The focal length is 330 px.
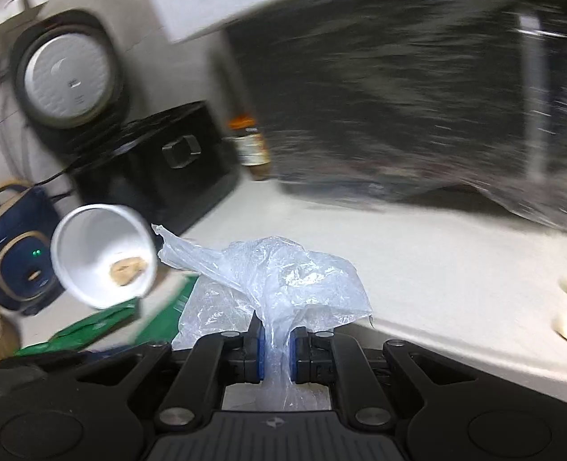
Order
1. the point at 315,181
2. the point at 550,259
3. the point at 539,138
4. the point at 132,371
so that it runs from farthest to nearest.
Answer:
the point at 315,181, the point at 550,259, the point at 539,138, the point at 132,371

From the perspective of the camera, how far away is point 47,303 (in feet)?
1.574

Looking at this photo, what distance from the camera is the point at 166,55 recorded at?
0.628m

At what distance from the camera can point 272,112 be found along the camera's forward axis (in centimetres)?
39.0

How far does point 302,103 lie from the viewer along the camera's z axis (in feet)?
1.159

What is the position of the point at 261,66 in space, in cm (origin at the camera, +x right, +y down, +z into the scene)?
(-2.5, -19.0, 35.3)

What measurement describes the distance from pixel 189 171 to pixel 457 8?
1.364ft

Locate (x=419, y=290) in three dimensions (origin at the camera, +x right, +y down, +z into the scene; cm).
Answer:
(12.2, 5.3, 27.9)

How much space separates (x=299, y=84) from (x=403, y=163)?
140 millimetres

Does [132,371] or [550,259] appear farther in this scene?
[550,259]

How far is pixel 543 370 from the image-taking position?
16.8cm

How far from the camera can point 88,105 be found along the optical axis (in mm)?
595

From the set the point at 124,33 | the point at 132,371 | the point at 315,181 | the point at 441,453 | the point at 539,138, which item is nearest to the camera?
the point at 441,453

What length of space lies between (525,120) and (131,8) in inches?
30.96

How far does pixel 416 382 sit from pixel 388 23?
263 mm

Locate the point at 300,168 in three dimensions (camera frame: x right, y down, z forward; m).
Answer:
(0.023, -0.080, 0.426)

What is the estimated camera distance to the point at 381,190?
0.364m

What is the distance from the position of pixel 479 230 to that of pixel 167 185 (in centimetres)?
41.5

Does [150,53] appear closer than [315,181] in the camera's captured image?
No

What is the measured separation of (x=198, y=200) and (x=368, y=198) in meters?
0.266

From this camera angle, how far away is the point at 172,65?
0.638m

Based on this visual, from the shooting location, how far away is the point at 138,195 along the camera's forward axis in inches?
17.59

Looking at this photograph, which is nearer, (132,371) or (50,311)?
(132,371)
